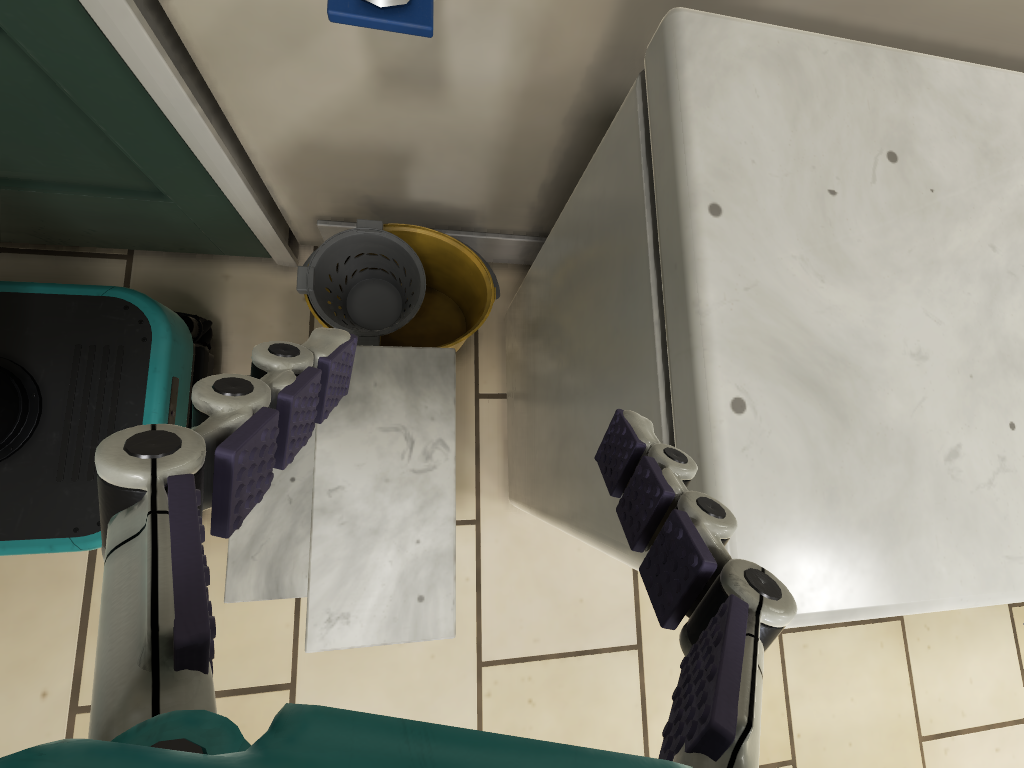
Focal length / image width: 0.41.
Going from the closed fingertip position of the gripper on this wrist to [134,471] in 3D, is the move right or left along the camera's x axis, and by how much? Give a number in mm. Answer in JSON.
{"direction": "left", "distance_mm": 50}

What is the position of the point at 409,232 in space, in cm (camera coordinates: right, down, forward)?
(-21.5, -31.8, 93.5)

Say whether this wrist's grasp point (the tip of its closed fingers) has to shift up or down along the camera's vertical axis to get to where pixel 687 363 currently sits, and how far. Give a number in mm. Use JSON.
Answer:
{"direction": "up", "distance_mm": 26}

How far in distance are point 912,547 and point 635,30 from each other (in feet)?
2.132

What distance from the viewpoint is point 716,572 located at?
0.337 ft

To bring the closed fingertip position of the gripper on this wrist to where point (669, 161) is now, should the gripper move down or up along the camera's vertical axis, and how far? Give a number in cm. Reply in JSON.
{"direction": "up", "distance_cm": 20.2}

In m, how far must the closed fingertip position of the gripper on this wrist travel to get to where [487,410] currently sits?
1.011

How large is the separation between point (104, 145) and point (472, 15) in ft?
2.081

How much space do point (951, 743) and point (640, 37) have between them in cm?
194.2

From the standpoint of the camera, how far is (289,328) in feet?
3.592

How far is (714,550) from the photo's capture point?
0.104 m

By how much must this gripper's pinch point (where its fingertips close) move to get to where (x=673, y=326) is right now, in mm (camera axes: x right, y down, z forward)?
(146, -58, 225)

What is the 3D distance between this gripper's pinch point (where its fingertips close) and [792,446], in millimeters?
295

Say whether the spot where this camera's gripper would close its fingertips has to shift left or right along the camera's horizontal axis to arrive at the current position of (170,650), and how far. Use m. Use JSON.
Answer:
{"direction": "left", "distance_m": 0.031}

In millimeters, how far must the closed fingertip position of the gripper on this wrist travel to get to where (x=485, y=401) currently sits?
1013

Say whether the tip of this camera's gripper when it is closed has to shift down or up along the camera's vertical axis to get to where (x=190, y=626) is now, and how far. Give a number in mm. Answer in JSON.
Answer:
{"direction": "down", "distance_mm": 19}

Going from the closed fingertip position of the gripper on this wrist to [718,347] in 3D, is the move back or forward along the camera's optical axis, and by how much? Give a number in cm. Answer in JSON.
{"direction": "forward", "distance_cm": 19.1}

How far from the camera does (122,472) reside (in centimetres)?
7.0

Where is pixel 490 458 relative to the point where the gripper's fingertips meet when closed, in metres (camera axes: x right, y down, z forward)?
(-0.045, 0.180, 0.989)

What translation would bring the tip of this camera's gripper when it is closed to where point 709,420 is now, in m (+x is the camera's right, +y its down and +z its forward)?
(0.157, 0.017, 0.184)
